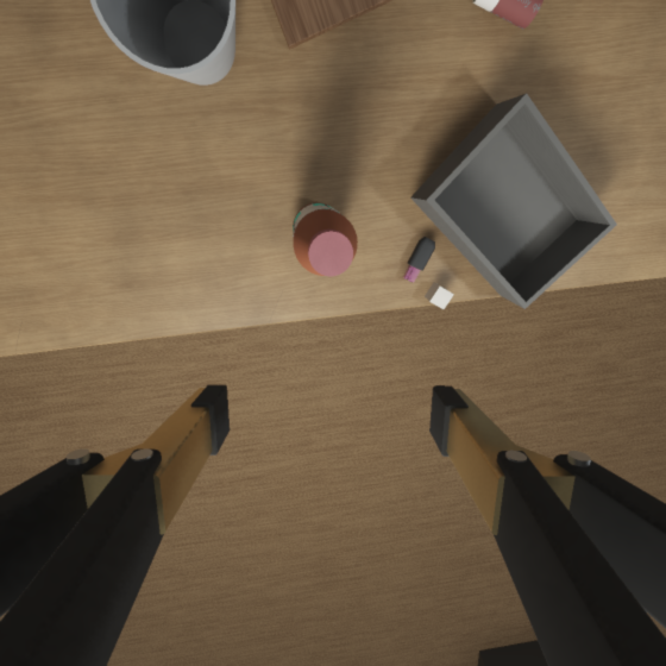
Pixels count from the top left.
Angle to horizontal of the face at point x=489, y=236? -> 0°
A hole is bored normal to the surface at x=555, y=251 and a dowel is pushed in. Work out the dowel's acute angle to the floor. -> 0°
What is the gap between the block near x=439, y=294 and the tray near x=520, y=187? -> 3.7 centimetres
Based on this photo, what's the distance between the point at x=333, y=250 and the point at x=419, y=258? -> 16.7 centimetres
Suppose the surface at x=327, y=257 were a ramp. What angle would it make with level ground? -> 0°
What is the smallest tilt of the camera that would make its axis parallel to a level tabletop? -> 67°
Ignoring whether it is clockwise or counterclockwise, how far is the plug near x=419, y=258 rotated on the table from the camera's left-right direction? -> 65°
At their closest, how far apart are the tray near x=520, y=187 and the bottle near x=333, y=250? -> 7.3 centimetres
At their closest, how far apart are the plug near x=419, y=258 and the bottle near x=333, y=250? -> 7.6 centimetres
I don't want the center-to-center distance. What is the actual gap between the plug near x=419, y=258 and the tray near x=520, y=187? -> 1.2 centimetres
